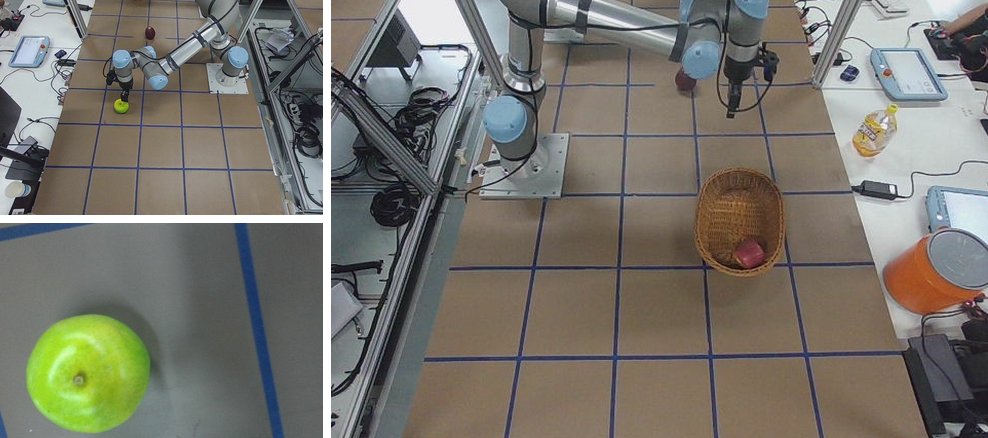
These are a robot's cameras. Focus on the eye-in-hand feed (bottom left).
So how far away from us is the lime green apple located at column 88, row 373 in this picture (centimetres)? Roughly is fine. 19 centimetres
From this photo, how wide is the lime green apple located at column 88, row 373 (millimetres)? 82 millimetres
